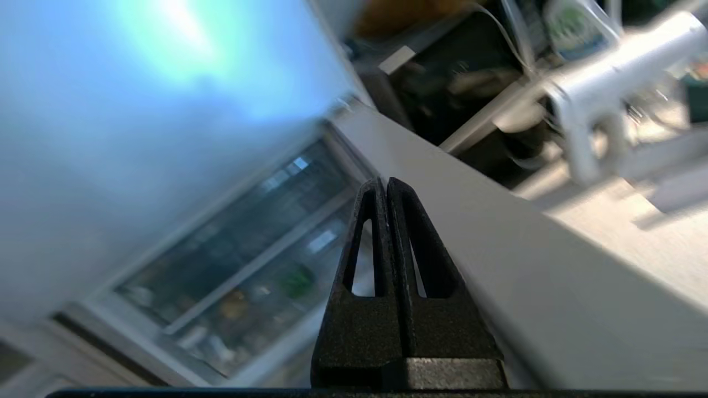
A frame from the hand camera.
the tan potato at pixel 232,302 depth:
72.3 cm
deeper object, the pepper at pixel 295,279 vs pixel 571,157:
the pepper at pixel 295,279
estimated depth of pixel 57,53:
44.3 cm
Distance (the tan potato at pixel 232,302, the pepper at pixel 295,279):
13.3 cm
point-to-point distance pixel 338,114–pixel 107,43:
32.1 cm
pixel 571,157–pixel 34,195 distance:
81.0 cm
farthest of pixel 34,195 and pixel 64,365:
pixel 64,365
